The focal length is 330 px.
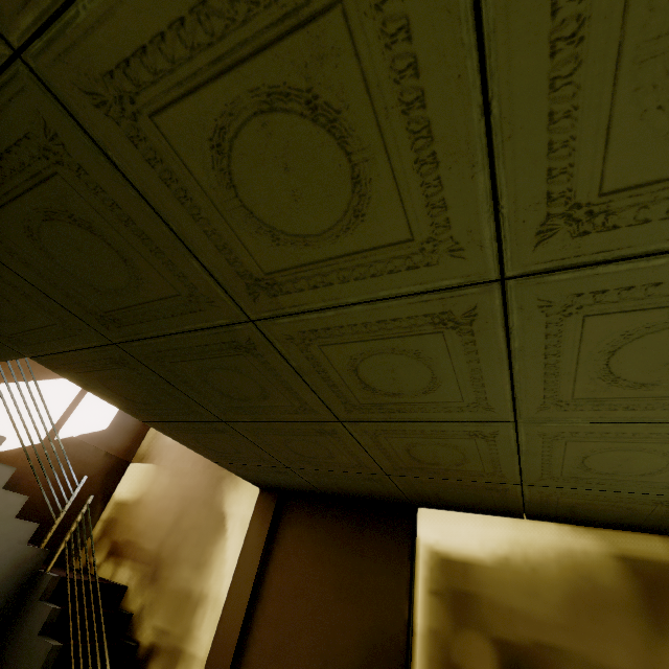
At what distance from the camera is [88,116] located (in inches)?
35.5

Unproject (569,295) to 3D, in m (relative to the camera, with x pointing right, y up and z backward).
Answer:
(0.73, 0.12, -1.05)

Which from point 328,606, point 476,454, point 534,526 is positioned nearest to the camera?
point 476,454

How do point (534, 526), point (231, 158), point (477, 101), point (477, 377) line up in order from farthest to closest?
point (534, 526), point (477, 377), point (231, 158), point (477, 101)

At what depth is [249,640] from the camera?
132 inches

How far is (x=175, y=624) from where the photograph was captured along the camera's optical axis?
3.73 metres

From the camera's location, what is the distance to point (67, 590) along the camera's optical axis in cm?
344

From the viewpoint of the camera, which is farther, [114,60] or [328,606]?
[328,606]

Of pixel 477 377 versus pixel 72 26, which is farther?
pixel 477 377

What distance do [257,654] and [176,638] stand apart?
3.54 ft

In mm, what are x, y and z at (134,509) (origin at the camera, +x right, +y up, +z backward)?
(-3013, -2636, -5035)

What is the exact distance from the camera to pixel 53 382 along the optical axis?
4.88 meters

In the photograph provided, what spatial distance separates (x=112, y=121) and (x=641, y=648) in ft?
13.6

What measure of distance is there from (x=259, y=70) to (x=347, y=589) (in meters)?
3.99

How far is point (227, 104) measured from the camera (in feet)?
2.65

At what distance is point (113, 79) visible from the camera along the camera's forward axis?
0.82 m

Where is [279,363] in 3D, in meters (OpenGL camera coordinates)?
(-0.28, -0.15, -1.72)

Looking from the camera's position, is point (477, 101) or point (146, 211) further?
point (146, 211)

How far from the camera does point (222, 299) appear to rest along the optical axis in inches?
55.3

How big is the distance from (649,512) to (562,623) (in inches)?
43.1

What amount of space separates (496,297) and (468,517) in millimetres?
2949

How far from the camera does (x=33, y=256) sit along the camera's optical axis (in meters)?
1.43

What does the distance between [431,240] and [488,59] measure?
0.43 m
